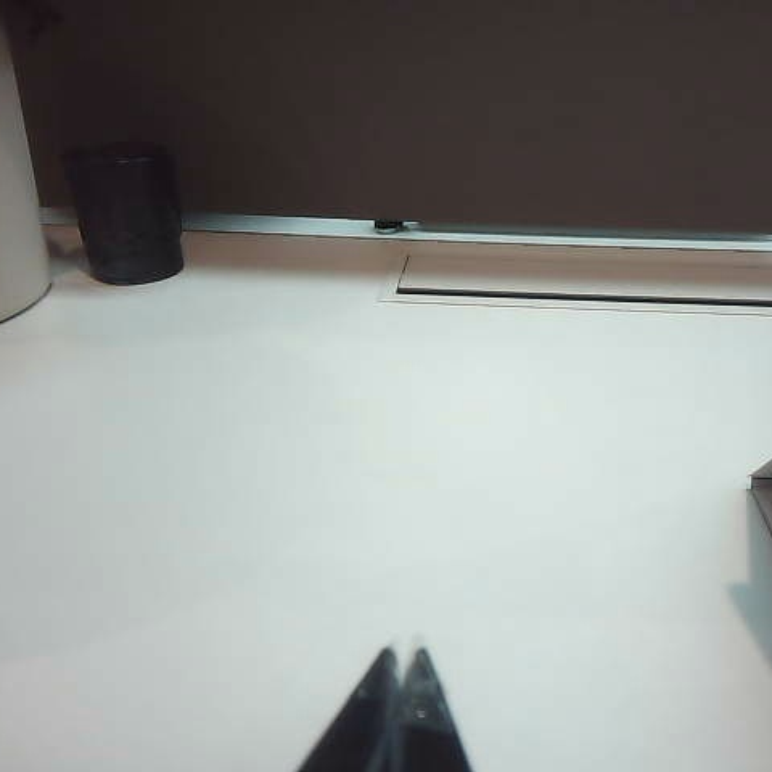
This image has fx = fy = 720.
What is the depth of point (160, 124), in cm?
64.6
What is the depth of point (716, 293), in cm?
58.2
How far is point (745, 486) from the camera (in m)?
0.373
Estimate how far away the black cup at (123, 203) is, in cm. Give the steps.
Actual span ≈ 10.8 cm
Opposite edges: (116, 145), (134, 286)
Span in the image = √((134 − 116)² + (286 − 145)²) = 142 px
Distance = focal length × actual span / span in the image = 720 × 10.8 / 142 = 54.8 cm
